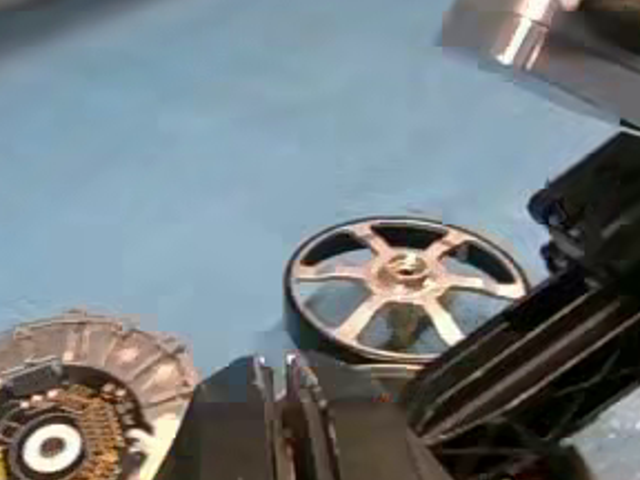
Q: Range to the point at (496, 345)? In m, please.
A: approximately 0.197 meters
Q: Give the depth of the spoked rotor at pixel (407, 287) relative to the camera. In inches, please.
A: approximately 12.1 inches
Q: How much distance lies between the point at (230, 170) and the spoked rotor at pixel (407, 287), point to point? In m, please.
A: approximately 0.155 meters
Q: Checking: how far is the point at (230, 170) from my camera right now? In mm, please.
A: approximately 433 millimeters
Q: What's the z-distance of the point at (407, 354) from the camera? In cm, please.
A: approximately 28.1 centimeters
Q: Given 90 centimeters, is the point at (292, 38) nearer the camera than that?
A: yes
